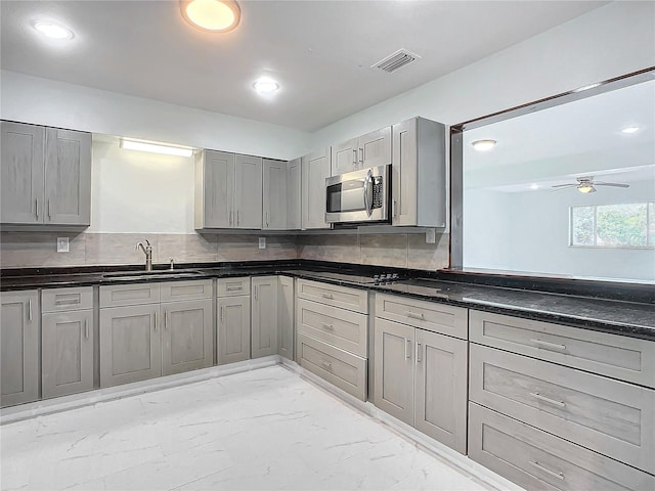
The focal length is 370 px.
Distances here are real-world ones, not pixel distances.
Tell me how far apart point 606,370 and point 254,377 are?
104 inches

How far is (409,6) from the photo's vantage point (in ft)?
6.52

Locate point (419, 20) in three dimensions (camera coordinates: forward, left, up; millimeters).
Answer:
(2123, -520, 1276)

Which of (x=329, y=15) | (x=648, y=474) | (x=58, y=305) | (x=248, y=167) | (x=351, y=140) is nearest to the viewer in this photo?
(x=648, y=474)

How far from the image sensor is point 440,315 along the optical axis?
2.12m

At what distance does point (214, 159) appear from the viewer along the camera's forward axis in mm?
3674

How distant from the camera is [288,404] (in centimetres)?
279

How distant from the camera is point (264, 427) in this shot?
2443mm

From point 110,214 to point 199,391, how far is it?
179cm

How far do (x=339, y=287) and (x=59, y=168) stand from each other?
2.36m

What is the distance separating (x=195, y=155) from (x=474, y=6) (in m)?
2.82

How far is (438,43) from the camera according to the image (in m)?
2.37

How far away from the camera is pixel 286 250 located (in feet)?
15.0

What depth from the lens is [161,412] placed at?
2.65m

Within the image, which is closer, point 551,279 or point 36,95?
point 551,279

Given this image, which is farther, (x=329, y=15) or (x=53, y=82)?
(x=53, y=82)

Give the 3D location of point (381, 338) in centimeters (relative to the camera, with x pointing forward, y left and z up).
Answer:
(254, -37, -63)

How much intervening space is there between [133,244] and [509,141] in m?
4.35

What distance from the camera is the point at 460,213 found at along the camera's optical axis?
2863mm

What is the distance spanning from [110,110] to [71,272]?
1417 mm

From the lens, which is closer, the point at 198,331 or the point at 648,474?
the point at 648,474

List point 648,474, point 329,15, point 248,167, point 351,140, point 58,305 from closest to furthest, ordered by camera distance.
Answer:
point 648,474 → point 329,15 → point 58,305 → point 351,140 → point 248,167

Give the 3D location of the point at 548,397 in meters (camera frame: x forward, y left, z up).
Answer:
(1.65, -0.98, -0.67)
